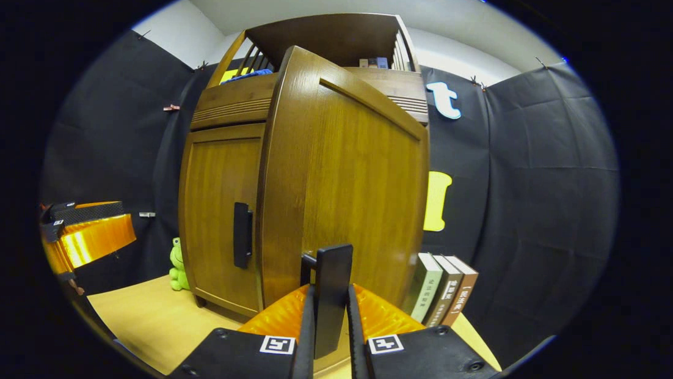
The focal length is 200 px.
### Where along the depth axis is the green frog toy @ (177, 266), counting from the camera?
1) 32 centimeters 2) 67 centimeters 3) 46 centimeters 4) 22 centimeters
3)

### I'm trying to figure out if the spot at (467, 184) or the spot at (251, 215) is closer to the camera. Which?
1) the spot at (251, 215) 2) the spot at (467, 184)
1)

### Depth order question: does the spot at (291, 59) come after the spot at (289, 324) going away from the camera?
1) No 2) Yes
2)

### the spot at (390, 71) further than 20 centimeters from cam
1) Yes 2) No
1)

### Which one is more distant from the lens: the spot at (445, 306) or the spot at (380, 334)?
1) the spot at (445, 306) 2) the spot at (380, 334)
1)

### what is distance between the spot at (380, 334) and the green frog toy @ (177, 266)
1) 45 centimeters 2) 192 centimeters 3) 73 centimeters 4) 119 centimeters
3)

